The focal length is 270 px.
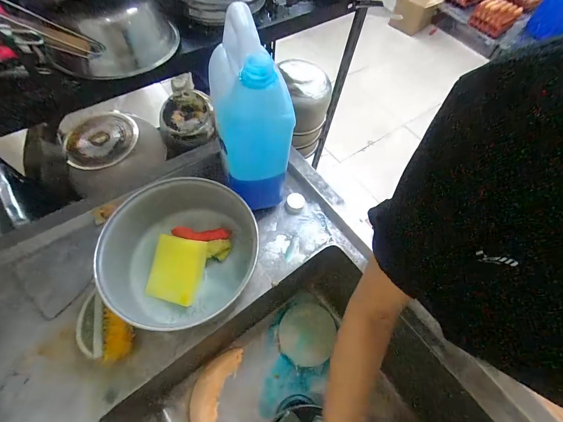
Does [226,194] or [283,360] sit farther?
[283,360]

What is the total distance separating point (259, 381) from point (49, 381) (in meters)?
0.460

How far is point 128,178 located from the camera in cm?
78.8

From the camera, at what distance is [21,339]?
0.439 metres

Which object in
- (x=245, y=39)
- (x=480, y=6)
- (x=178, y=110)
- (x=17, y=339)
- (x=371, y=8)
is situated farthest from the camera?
(x=480, y=6)

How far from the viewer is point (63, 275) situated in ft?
1.669

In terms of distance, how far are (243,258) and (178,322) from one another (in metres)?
0.156

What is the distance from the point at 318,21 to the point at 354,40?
221 mm

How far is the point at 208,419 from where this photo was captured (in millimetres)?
677

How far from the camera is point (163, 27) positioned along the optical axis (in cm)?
48.0

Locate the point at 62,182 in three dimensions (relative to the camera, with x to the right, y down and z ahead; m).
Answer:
(-0.596, -0.077, 0.745)

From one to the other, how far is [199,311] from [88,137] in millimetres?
632

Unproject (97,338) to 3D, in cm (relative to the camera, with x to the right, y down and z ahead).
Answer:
(-28.3, 19.6, 42.1)

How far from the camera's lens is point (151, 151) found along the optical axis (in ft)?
2.794

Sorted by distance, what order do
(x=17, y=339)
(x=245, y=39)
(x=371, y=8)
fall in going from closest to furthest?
(x=245, y=39) < (x=17, y=339) < (x=371, y=8)

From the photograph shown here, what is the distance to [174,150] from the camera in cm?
88.9

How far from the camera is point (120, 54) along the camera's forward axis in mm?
463

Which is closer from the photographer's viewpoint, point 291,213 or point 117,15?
point 117,15

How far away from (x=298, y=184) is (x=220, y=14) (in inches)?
14.29

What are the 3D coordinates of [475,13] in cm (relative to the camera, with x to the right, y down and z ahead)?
(146.9, -149.1, 207.1)

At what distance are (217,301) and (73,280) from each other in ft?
0.902

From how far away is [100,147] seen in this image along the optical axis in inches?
30.85
